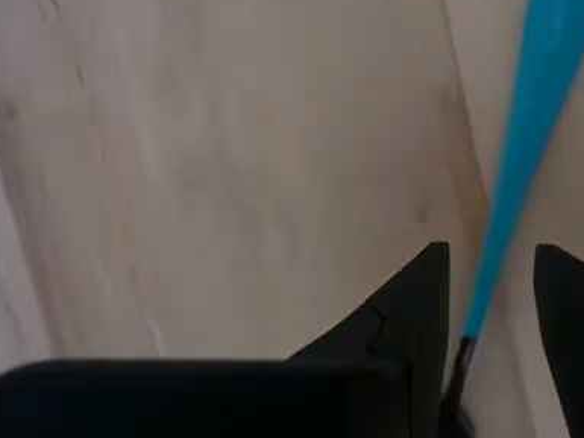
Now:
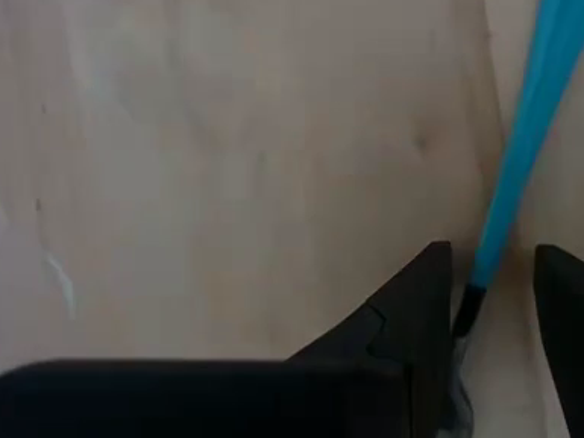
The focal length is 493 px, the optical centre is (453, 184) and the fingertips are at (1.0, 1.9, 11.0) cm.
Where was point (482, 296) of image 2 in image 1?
[475, 342]
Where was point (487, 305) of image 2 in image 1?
[480, 347]
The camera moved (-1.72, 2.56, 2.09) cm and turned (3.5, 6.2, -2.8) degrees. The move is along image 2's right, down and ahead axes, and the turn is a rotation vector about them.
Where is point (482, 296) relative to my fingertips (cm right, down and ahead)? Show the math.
In image 1: (475, 342)
Lens distortion: small
Without the rotation = (475, 342) rotated by (-3.5, -6.2, 2.8) degrees = (413, 376)
Disparity in y = 376 - 296 = 80 px
Pixels from centre = 376 - 184 = 192 px
Depth = (focal length × move down - pixels from centre × move ahead) / disparity = (493 × 2.56 - 192 × 2.09) / 80 = (1262.08 - 401.28) / 80 = 860.8 / 80 = 10.8 cm
Right of the camera = (x - centre x) × depth / focal length = (482 - 453) × 10.8 / 493 = 0.6 cm
Down from the camera = (y - centre y) × depth / focal length = (296 - 184) × 10.8 / 493 = 2.5 cm
Offset = (right, down, depth) - fingertips = (0.6, 2.5, 10.8) - (1.0, 1.9, 11.0) = (-0.4, 0.6, -0.2) cm
Is that point where the fingertips would close? yes
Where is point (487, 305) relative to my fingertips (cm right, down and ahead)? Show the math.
In image 1: (480, 347)
Lens distortion: small
Without the rotation = (480, 347) rotated by (-3.5, -6.2, 2.8) degrees = (418, 381)
Disparity in y = 381 - 305 = 76 px
Pixels from centre = 381 - 184 = 197 px
Depth = (focal length × move down - pixels from centre × move ahead) / disparity = (493 × 2.56 - 197 × 2.09) / 76 = (1262.08 - 411.73) / 76 = 850.35 / 76 = 11.2 cm
Right of the camera = (x - centre x) × depth / focal length = (487 - 453) × 11.2 / 493 = 0.8 cm
Down from the camera = (y - centre y) × depth / focal length = (305 - 184) × 11.2 / 493 = 2.7 cm
Offset = (right, down, depth) - fingertips = (0.8, 2.7, 11.2) - (1.0, 1.9, 11.0) = (-0.2, 0.8, 0.2) cm
Is that point where the fingertips would close? yes
